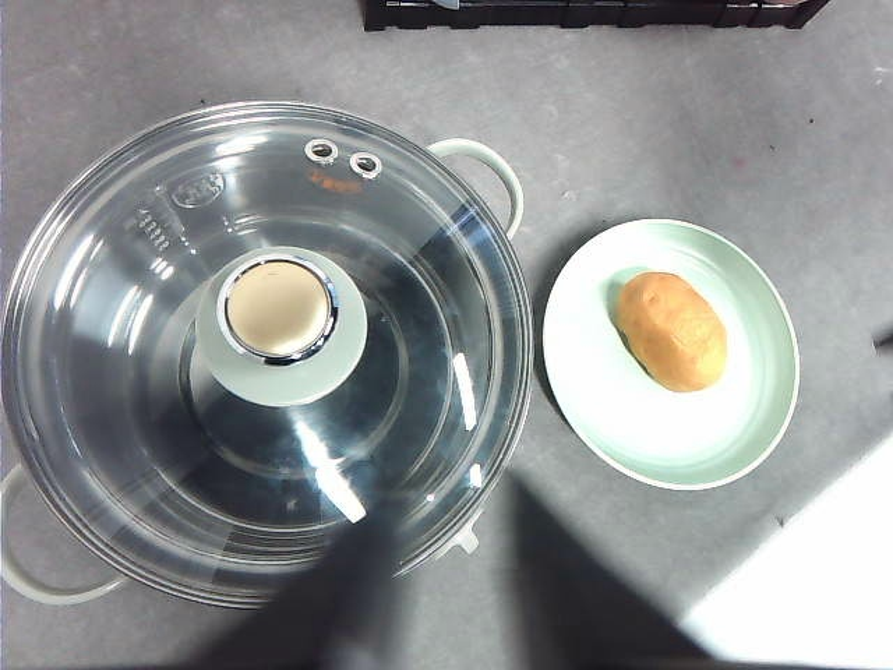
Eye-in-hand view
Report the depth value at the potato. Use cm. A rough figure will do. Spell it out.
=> forty-four centimetres
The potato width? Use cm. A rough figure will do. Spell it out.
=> six centimetres
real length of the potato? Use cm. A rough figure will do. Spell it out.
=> nine centimetres
